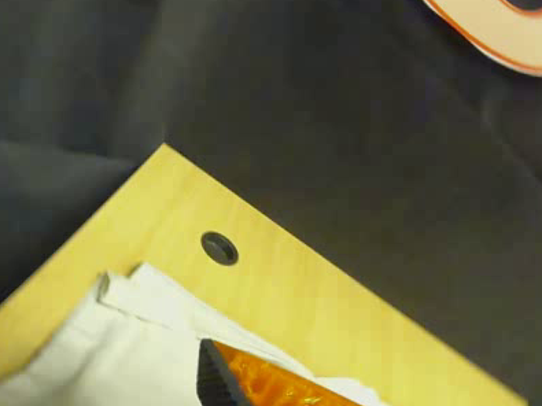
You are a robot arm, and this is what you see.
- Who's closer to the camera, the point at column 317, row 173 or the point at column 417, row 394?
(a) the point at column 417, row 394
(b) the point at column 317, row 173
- b
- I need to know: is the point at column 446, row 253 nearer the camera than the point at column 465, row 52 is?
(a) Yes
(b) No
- b
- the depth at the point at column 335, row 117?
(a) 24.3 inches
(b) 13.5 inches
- b
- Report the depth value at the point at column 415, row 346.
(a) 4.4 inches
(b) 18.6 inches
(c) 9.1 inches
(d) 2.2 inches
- b
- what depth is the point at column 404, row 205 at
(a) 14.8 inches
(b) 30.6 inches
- a
